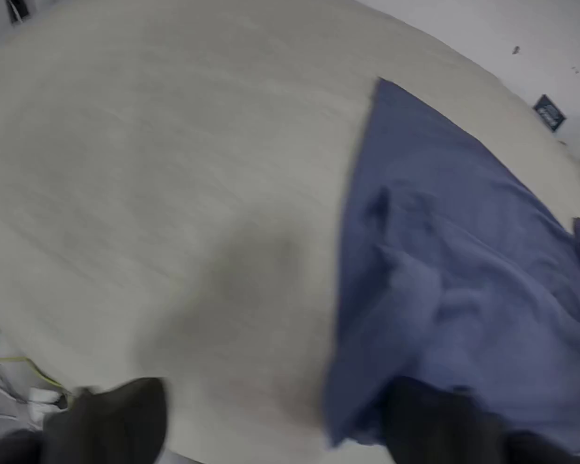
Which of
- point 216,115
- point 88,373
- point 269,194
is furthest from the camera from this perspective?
point 216,115

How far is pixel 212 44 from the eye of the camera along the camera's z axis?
0.787 feet

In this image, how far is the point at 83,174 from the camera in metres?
0.137

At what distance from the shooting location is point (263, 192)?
0.518ft

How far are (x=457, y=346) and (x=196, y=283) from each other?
0.586ft

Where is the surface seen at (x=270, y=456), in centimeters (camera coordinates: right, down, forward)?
(-0.8, 10.7, 9.6)

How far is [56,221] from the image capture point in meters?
0.120

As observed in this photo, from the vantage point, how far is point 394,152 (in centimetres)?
21.6

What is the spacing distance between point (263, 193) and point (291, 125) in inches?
2.74

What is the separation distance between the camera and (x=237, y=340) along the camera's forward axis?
117 mm

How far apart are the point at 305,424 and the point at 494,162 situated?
0.351m

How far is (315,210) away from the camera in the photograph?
0.160m

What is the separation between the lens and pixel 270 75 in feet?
0.733

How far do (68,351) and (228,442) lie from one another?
0.092 meters

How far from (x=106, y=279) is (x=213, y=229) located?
0.065m

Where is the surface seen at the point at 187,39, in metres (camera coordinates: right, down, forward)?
(-0.112, -0.224, 0.239)

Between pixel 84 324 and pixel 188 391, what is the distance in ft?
0.209

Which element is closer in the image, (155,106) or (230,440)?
(230,440)

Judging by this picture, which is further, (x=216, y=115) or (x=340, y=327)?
(x=216, y=115)

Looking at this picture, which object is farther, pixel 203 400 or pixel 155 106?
pixel 155 106

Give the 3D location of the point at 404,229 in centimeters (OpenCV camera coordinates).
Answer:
(8.5, -0.3, 18.5)

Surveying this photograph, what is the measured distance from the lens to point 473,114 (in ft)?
1.079

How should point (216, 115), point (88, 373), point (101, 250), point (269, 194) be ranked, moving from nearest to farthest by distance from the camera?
point (88, 373) → point (101, 250) → point (269, 194) → point (216, 115)
